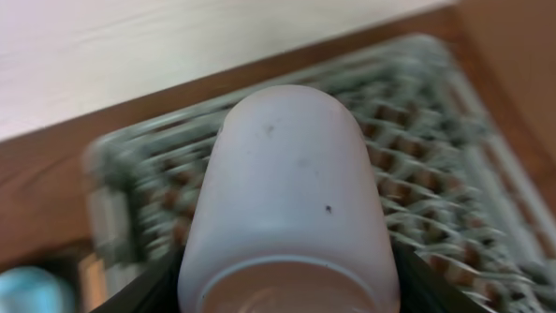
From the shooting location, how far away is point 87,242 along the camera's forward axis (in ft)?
1.470

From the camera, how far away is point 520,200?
13.93 inches

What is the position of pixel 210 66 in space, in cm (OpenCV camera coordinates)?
(-11.2, -14.9, 50.2)

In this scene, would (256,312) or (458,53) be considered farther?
(458,53)

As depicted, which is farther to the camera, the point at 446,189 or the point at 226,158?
the point at 446,189

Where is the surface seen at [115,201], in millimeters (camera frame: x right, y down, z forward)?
(-211, 59, 395)

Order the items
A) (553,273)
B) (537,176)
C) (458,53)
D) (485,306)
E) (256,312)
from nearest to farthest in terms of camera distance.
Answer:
(256,312) → (553,273) → (485,306) → (537,176) → (458,53)

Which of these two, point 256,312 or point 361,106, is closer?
point 256,312

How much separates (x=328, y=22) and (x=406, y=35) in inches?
5.96

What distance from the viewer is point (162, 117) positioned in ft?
1.331

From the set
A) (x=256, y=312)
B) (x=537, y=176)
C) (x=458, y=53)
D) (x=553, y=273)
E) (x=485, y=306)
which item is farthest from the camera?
(x=458, y=53)

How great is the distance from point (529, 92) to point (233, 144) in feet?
1.770

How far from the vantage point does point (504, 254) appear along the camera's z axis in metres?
0.394

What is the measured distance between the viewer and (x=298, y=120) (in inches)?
3.80

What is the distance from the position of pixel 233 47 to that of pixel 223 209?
0.443 meters

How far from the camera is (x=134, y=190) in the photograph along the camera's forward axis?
17.80 inches

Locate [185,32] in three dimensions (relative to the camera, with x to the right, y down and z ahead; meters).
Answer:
(-0.125, -0.169, 0.414)

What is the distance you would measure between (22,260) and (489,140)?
0.664 meters

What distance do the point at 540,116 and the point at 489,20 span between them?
0.562ft

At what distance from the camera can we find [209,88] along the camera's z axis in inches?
20.55

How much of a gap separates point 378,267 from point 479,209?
1.413 ft

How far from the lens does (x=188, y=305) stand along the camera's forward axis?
3.04 inches

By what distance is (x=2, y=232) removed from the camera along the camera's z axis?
462 millimetres
